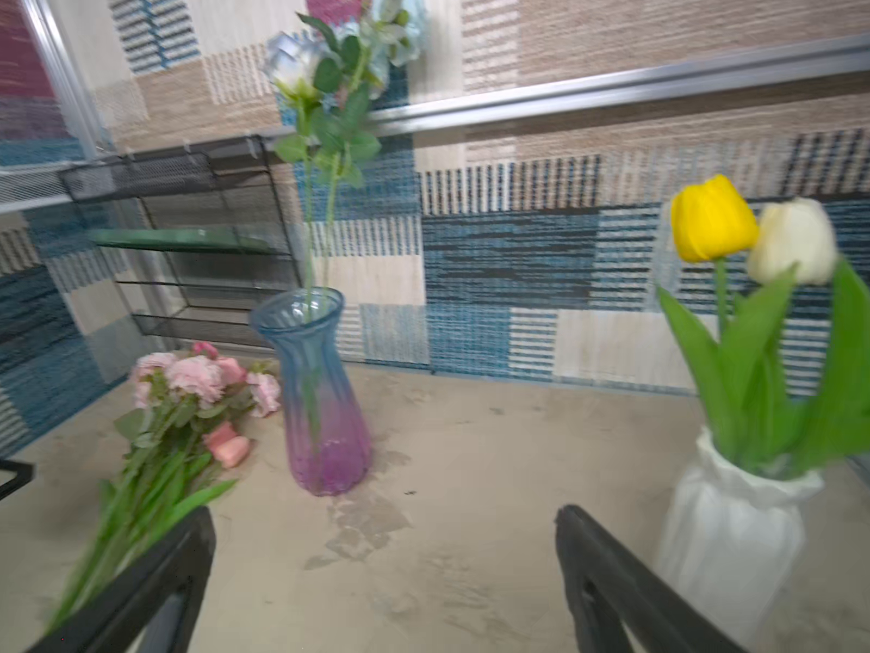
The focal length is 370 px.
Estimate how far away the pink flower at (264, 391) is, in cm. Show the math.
Physical size: about 6.2 cm
Opposite edges: (262, 374), (267, 414)
Size in pixels = sqrt((267 - 262)^2 + (414 - 374)^2) = 40 px
Depth = focal length * physical size / size in pixels = 370 * 6.2 / 40 = 57.4 cm
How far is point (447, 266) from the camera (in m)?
0.61
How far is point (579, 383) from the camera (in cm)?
59.6
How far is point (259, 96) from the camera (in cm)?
58.8
